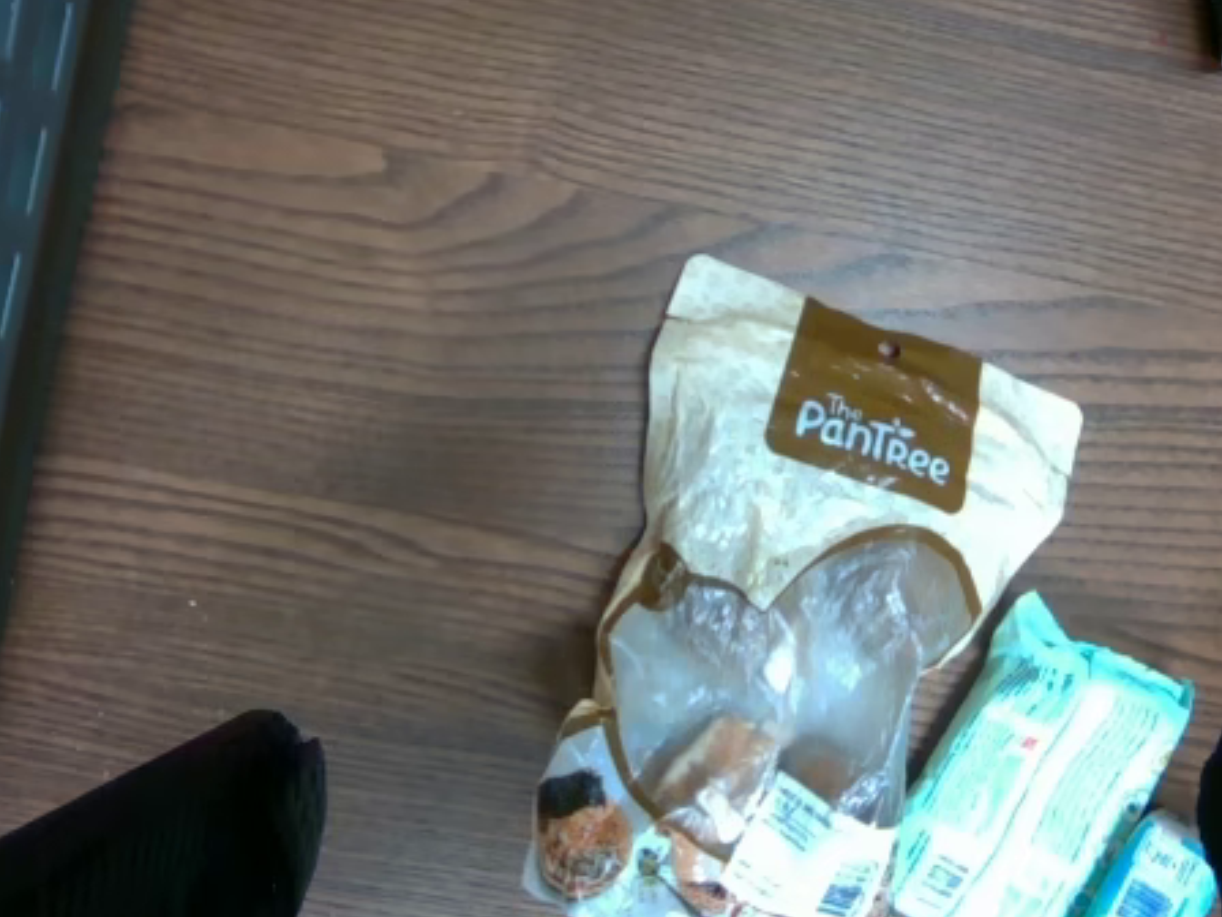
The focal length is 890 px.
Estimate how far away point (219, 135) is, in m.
0.30
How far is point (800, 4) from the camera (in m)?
0.32
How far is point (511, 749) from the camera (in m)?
0.31
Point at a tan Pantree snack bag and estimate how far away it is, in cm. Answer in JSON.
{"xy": [860, 459], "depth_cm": 28.5}
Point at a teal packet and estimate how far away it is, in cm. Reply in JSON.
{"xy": [1048, 760], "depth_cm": 30.2}
